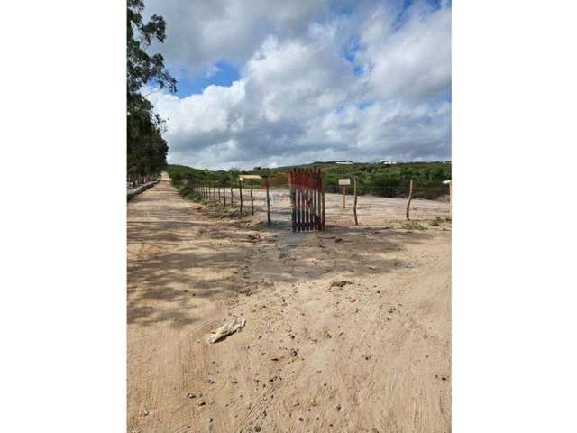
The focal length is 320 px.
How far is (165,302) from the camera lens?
2.78 meters

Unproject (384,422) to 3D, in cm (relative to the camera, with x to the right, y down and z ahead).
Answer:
(41, 88, 137)

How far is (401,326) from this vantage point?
219 cm

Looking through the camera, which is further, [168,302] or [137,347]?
[168,302]

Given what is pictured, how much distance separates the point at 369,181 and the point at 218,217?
46.9 ft

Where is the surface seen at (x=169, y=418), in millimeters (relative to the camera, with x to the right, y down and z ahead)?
(-537, 907, 1441)

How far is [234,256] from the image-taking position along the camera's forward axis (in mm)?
4371

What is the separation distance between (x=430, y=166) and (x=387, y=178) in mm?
3528

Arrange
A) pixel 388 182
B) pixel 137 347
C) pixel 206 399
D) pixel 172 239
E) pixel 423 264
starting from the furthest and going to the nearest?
pixel 388 182
pixel 172 239
pixel 423 264
pixel 137 347
pixel 206 399

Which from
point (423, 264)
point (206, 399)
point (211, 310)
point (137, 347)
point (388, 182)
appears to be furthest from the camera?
point (388, 182)

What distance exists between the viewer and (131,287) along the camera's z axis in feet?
10.5

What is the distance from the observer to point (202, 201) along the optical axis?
54.1 ft

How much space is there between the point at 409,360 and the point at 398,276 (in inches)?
63.4

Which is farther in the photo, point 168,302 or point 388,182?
point 388,182

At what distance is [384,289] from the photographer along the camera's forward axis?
2.94 metres

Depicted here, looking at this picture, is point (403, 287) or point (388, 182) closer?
point (403, 287)

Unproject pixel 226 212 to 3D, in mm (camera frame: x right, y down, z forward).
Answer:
(-2033, -134, 10547)

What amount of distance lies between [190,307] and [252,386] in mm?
1214

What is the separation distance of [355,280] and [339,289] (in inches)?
12.7

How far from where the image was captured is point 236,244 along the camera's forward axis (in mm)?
5301

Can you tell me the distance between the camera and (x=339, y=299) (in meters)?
2.73

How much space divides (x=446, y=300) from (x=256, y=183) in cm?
1785

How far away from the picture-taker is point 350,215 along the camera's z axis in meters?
9.14
